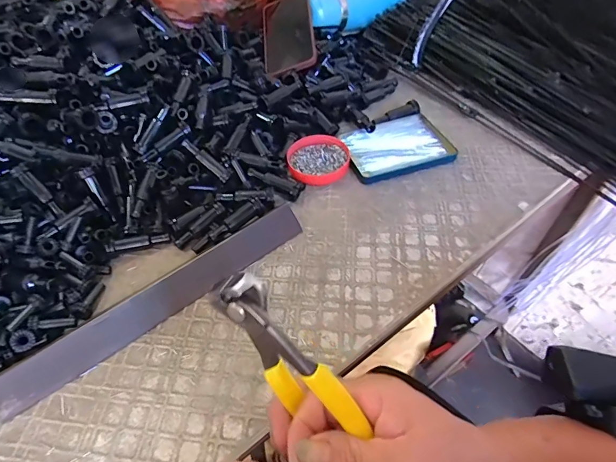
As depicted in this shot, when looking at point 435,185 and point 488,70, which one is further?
point 488,70

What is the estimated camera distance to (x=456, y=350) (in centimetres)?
102.8

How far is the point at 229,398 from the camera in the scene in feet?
1.045

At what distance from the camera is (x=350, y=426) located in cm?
21.1

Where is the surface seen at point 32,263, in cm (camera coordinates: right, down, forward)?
(-28.1, 3.3, 38.1)

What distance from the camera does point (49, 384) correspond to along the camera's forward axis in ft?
1.075

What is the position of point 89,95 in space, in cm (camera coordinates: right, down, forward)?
(-26.4, -16.3, 45.5)

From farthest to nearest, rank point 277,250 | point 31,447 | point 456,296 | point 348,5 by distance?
point 456,296 → point 348,5 → point 277,250 → point 31,447

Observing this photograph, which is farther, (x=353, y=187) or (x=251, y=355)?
(x=353, y=187)

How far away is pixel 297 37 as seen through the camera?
72.7cm

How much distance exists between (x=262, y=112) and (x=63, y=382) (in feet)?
1.229

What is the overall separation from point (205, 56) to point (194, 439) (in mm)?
521

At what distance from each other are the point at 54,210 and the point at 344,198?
32.5 cm

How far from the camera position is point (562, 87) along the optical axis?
51.7 centimetres

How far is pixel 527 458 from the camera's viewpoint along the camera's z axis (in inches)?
8.84

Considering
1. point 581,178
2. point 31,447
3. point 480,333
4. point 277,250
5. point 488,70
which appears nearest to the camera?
point 31,447

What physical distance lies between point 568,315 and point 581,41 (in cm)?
69.7

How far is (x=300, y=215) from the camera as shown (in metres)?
0.446

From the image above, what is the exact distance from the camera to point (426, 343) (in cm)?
105.0

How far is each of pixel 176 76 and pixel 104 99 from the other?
0.305 feet

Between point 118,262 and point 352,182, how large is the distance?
0.945ft

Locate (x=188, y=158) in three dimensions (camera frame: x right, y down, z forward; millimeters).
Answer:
(-140, -84, 446)

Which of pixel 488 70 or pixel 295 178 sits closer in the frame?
pixel 295 178
